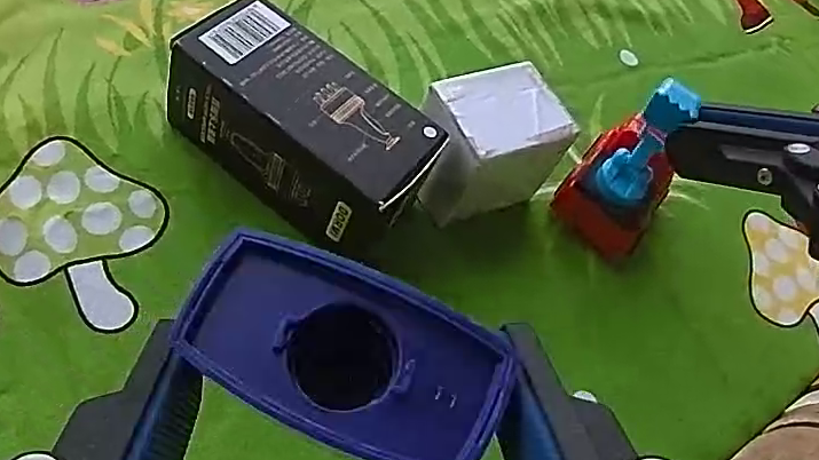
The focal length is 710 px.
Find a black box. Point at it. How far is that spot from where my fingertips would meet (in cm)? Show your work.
Where the fingertips would meet: pixel (339, 336), depth ~ 13.1 cm
Black box: pixel (285, 111), depth ~ 20.5 cm
Forward = object depth - fingertip depth = 20.5 - 13.1 = 7.4 cm
Right of the fingertips ~ -1.6 cm
Down from the fingertips ~ -4.7 cm
Distance = sqrt(forward**2 + right**2 + down**2) = sqrt(7.4**2 + (-1.6)**2 + (-4.7)**2) = 8.9 cm
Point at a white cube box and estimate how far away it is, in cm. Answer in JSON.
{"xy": [509, 127], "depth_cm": 22.0}
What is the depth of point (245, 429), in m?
0.186
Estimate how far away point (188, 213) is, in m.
0.223
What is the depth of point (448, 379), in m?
0.098
